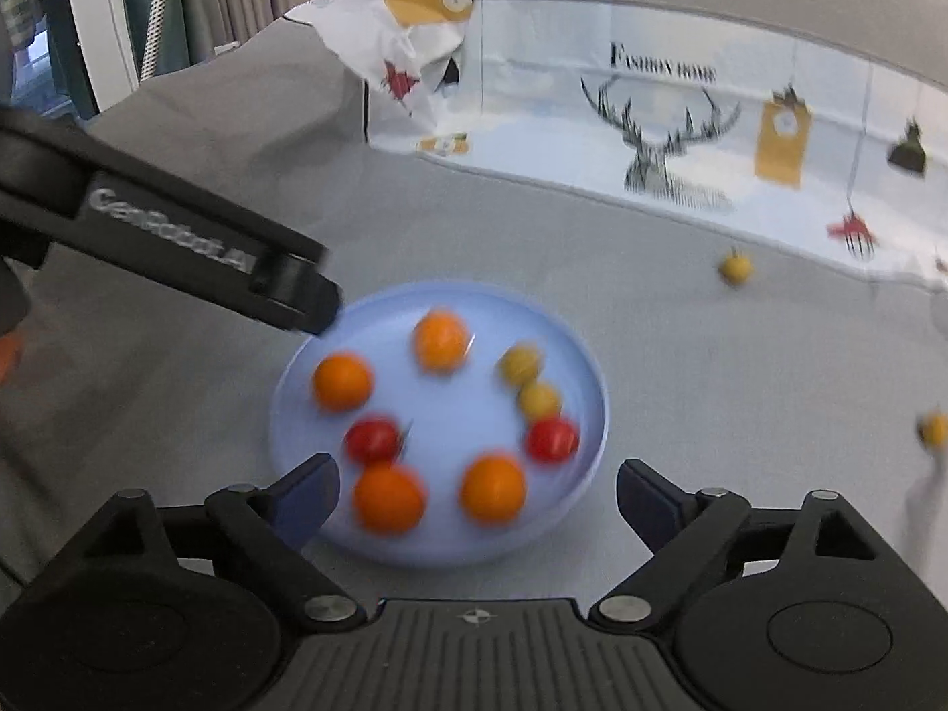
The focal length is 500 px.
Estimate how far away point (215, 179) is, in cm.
33.9
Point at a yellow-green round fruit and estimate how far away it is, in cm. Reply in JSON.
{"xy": [734, 269], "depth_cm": 37.5}
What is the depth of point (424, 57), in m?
0.532
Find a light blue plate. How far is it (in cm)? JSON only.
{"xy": [466, 414], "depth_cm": 29.9}
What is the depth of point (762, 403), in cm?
30.0
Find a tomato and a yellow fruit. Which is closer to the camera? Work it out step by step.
Tomato: at (551, 438), depth: about 26.5 cm
Yellow fruit: at (522, 363), depth: about 30.4 cm
Comparison: 26.5 < 30.4
Answer: tomato
